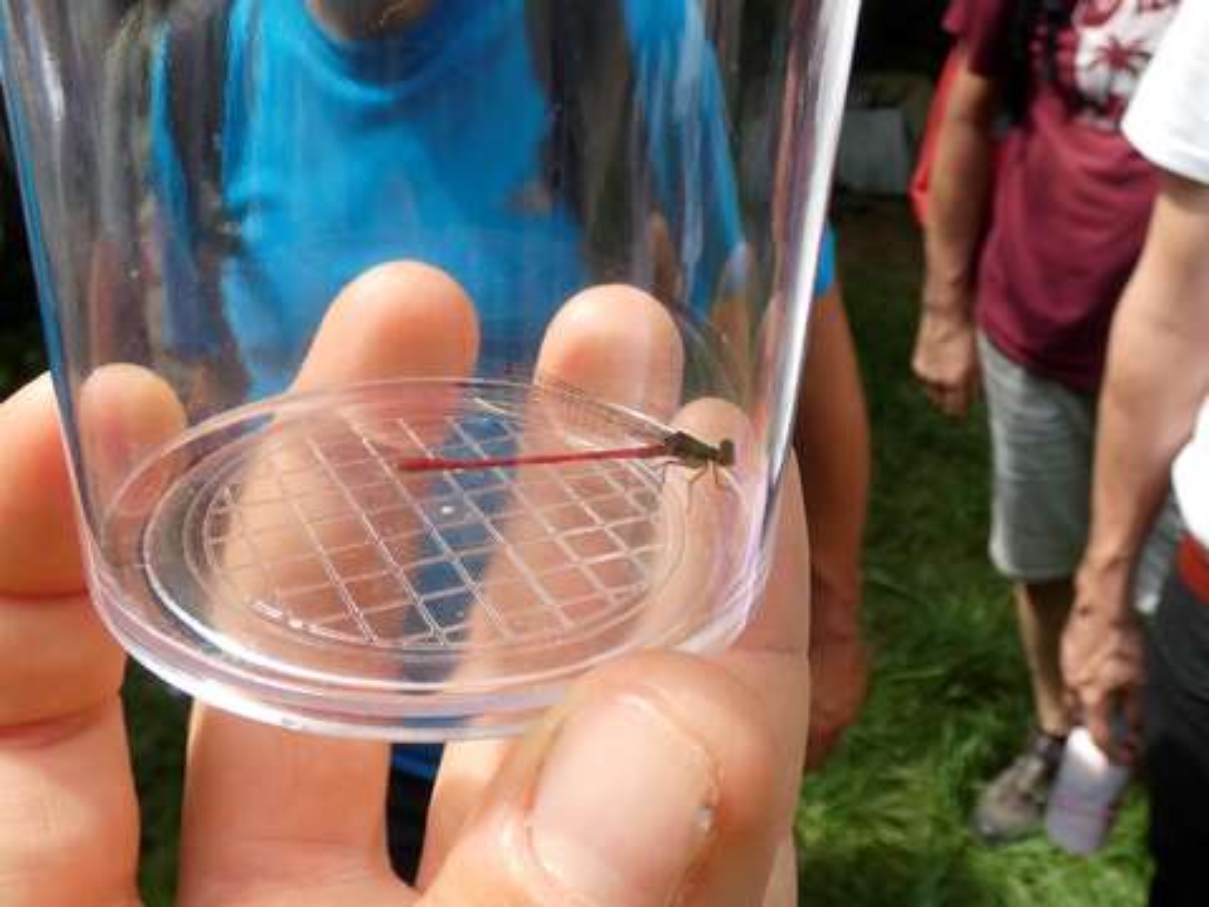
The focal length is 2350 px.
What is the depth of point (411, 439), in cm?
179.1
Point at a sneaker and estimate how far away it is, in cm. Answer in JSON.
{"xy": [1018, 792], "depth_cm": 286.0}
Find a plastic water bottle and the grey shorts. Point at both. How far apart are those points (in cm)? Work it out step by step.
Plastic water bottle: pixel (1084, 797), depth ≈ 277.6 cm
Grey shorts: pixel (1051, 479), depth ≈ 269.5 cm
Gap across the image ≈ 38.0 cm
Depth gap = 277.6 − 269.5 = 8.1 cm
Straight-line distance = √(gap across the image² + depth gap²) = √(38.0² + 8.1²) = 38.9 cm
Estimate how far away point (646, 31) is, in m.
1.747
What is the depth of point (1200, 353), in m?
2.246
